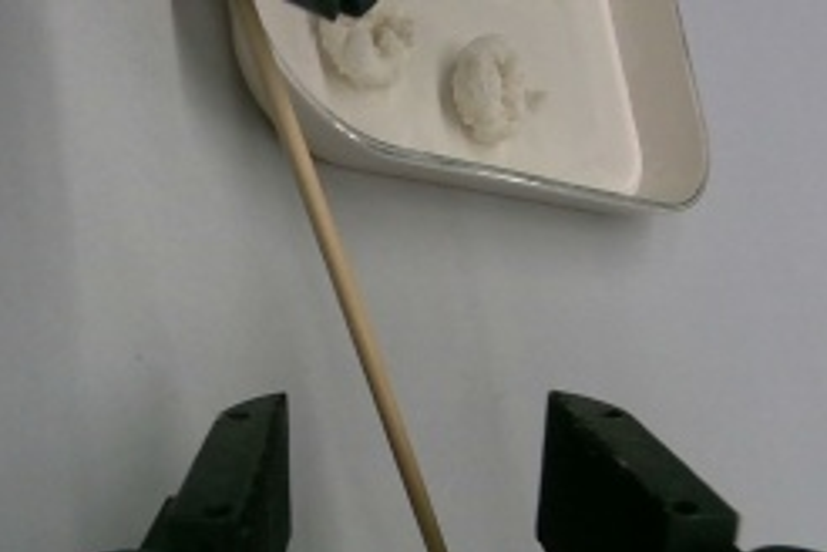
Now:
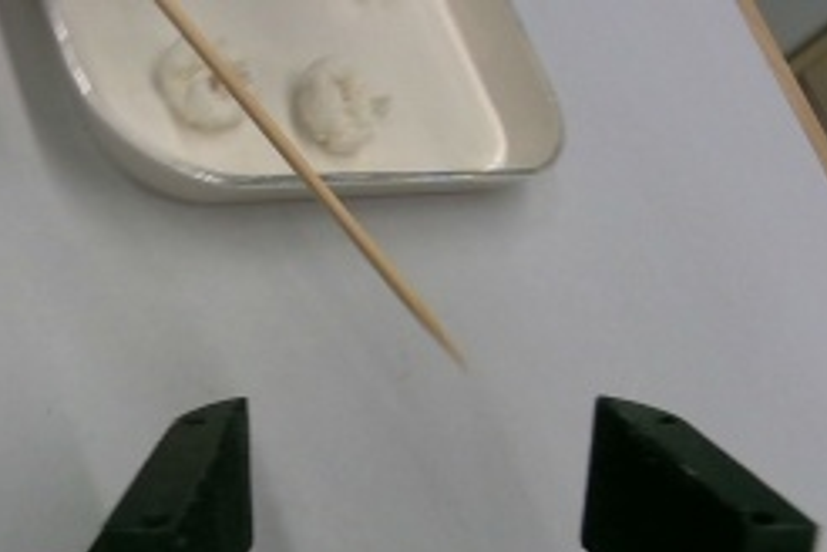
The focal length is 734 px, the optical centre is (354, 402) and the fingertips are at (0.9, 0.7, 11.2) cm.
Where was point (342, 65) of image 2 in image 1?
[507, 49]
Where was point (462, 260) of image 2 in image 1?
[577, 282]
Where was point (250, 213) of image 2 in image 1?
[380, 185]
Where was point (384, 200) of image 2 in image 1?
[515, 202]
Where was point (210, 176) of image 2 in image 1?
[360, 138]
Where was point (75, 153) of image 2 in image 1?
[216, 77]
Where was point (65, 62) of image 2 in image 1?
out of view
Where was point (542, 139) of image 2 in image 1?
[685, 177]
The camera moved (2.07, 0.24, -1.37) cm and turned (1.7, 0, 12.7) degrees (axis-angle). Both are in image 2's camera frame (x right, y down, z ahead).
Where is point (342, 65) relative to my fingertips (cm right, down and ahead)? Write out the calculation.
Match in image 1: (507, 49)
Lens distortion: small
With the camera's turn undone = (507, 49) rotated by (-1.7, 0, -12.7) degrees = (427, 51)
Shift in x = 427 - 342 = 85 px
Pixels from centre = 427 - 354 = 73 px
Depth = (focal length * move right - pixels from centre * move ahead) / shift = (734 * 2.07 - 73 * (-1.37)) / 85 = (1519.38 - (-100.01)) / 85 = 1619.39 / 85 = 19.1 cm
Right of the camera = (x - centre x) * depth / focal length = (342 - 354) * 19.1 / 734 = -0.3 cm
Down from the camera = (y - centre y) * depth / focal length = (65 - 402) * 19.1 / 734 = -8.8 cm
Offset = (right, down, depth) - fingertips = (-0.3, -8.8, 19.1) - (0.9, 0.7, 11.2) = (-1.2, -9.5, 7.9) cm
Is that point where the fingertips would close? no
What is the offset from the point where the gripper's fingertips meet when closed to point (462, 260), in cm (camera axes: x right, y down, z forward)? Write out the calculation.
Match in image 1: (577, 282)
Lens distortion: small
With the camera's turn undone = (577, 282) rotated by (-1.7, 0, -12.7) degrees = (547, 258)
Shift in x = 547 - 462 = 85 px
Pixels from centre = 547 - 354 = 193 px
Depth = (focal length * move right - pixels from centre * move ahead) / shift = (734 * 2.07 - 193 * (-1.37)) / 85 = (1519.38 - (-264.41)) / 85 = 1783.79 / 85 = 21.0 cm
Right of the camera = (x - centre x) * depth / focal length = (462 - 354) * 21.0 / 734 = 3.1 cm
Down from the camera = (y - centre y) * depth / focal length = (260 - 402) * 21.0 / 734 = -4.1 cm
Offset = (right, down, depth) - fingertips = (3.1, -4.1, 21.0) - (0.9, 0.7, 11.2) = (2.2, -4.8, 9.8) cm
Is that point where the fingertips would close? no
